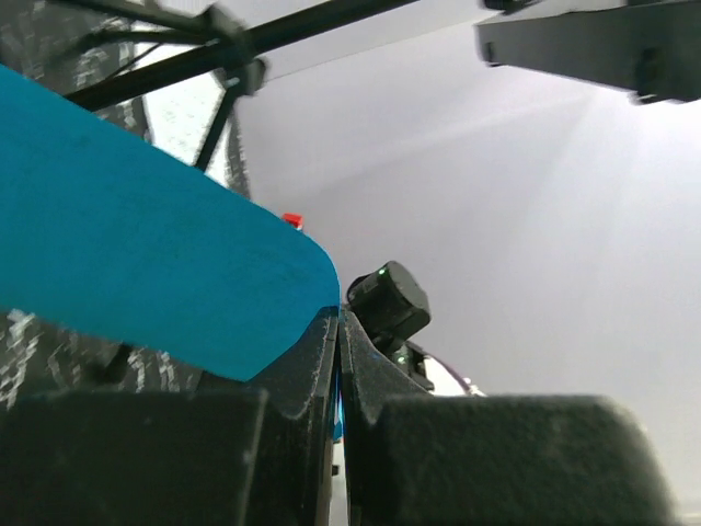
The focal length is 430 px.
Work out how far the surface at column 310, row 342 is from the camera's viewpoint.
10.8 cm.
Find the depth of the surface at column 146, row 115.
59.8 cm.
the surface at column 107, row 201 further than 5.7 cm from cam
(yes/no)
Yes.
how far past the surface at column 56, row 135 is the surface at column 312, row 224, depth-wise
80.4 cm.
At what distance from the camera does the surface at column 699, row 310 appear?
73.1 cm.
